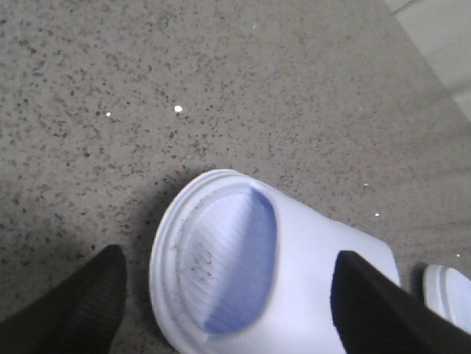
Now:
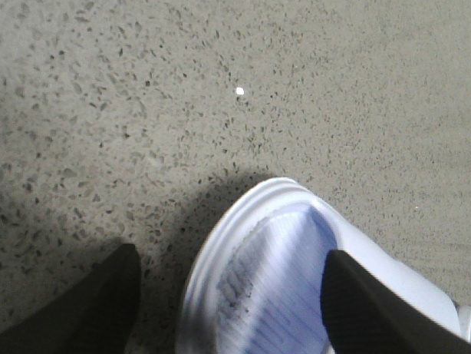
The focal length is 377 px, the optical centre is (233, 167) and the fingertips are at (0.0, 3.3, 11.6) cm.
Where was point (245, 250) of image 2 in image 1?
[197, 225]
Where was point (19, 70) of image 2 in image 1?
out of view
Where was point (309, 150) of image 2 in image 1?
[250, 147]
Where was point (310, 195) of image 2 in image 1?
[248, 178]
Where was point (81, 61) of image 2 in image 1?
[42, 104]
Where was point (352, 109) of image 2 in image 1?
[284, 110]
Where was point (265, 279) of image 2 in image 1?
[223, 250]
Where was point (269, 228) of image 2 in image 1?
[217, 208]
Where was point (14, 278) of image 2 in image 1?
[16, 269]
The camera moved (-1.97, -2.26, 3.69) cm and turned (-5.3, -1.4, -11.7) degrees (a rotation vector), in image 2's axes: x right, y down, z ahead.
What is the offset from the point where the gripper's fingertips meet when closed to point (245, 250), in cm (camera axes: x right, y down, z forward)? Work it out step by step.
Same point in image 1: (197, 225)
Lens distortion: small
Without the rotation = (197, 225) rotated by (5.3, 1.4, 11.7) degrees = (199, 182)
Parallax in y = 182 - 250 = -68 px
Pixels from centre = 182 - 167 = 15 px
Depth = (focal length · move down - pixels from centre · move ahead) / parallax = (377 · (-2.26) - 15 · 3.69) / (-68) = (-852.02 - 55.35) / (-68) = -907.37 / (-68) = 13.3 cm
Right of the camera = (x - centre x) · depth / focal length = (245 - 233) · 13.3 / 377 = 0.4 cm
Down from the camera = (y - centre y) · depth / focal length = (250 - 167) · 13.3 / 377 = 2.9 cm
Offset = (right, down, depth) - fingertips = (0.4, 2.9, 13.3) - (0.0, 3.3, 11.6) = (0.4, -0.4, 1.7) cm
Between the fingers? no
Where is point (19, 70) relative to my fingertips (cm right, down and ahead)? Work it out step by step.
Same point in image 1: out of view, so can't triangulate
Estimated depth ≈ 10.9 cm
Right of the camera = (x - centre x) · depth / focal length = (19 - 233) · 10.9 / 377 = -6.2 cm
Down from the camera = (y - centre y) · depth / focal length = (70 - 167) · 10.9 / 377 = -2.8 cm
Offset = (right, down, depth) - fingertips = (-6.2, -2.8, 10.9) - (0.0, 3.3, 11.6) = (-6.2, -6.1, -0.7) cm
Between the fingers? no
